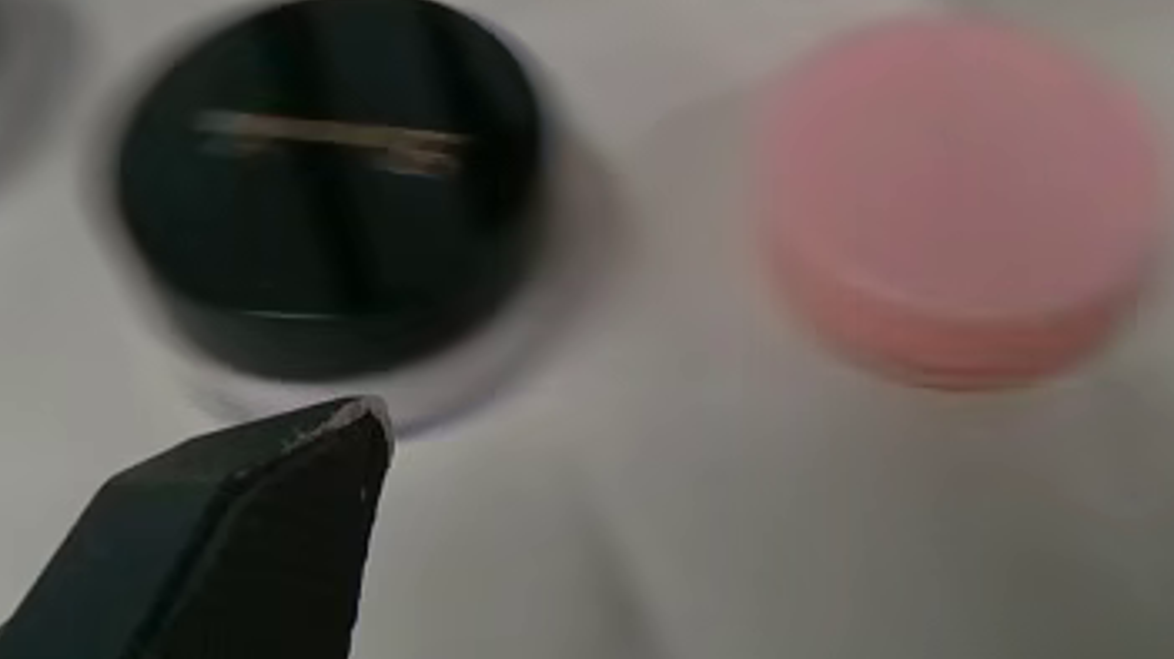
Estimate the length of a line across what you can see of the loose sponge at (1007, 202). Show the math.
True size ≈ 4.9 cm
Endpoints: (754, 202), (1165, 202)
Size in the image = 1165 − 754 = 411 px
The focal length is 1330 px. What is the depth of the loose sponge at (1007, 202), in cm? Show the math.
Depth = focal length × true size / size in the image = 1330 × 4.9 / 411 = 15.9 cm
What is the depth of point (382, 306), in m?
0.137
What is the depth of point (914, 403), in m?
0.151
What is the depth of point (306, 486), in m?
0.084
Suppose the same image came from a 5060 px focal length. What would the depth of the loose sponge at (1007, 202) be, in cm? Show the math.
Depth = focal length × true size / size in the image = 5060 × 4.9 / 411 = 60.3 cm
